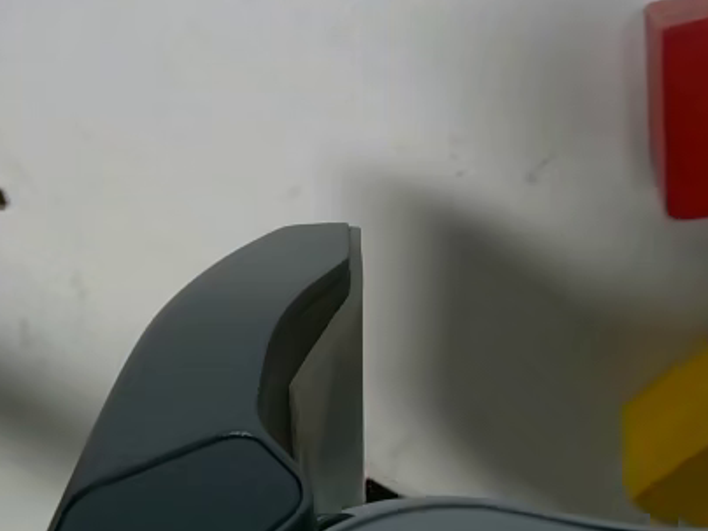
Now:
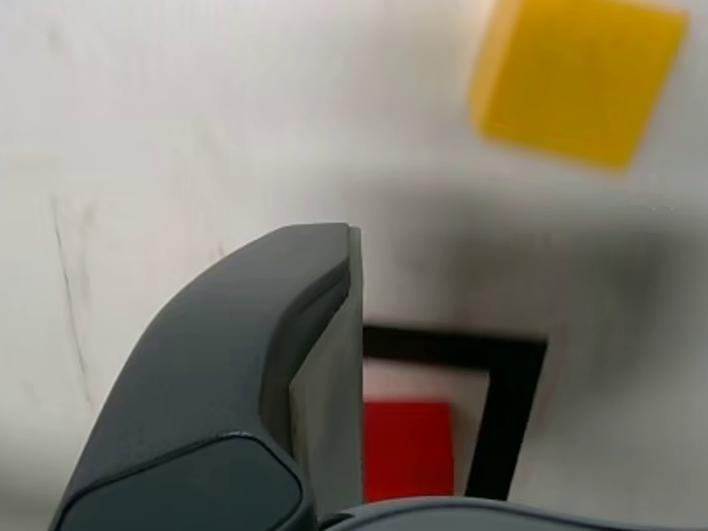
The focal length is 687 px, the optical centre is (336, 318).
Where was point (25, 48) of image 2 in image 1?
[253, 196]
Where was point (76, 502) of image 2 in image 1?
on the gripper
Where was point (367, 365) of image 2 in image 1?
out of view
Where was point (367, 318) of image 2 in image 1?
hidden
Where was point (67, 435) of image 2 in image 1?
hidden
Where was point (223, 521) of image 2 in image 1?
on the gripper
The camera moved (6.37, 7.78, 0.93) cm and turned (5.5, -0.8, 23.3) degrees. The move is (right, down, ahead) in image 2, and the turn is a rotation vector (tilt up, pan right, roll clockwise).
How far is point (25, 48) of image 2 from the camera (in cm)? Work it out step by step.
Match in image 1: (253, 196)
Lens distortion: small
Corrected for the turn = (253, 196) rotated by (-5.5, 0.8, -23.3) degrees = (235, 302)
Shift in y = 302 - 48 = 254 px
Pixels from centre = 302 - 318 = -16 px
Depth = (focal length * move down - pixels from centre * move ahead) / shift = (687 * 7.78 - (-16) * 0.93) / 254 = (5344.86 - (-14.88)) / 254 = 5359.74 / 254 = 21.1 cm
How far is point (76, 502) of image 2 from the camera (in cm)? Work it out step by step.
Match in image 1: it moves with the camera, so can't triangulate
Depth ≈ 7.2 cm
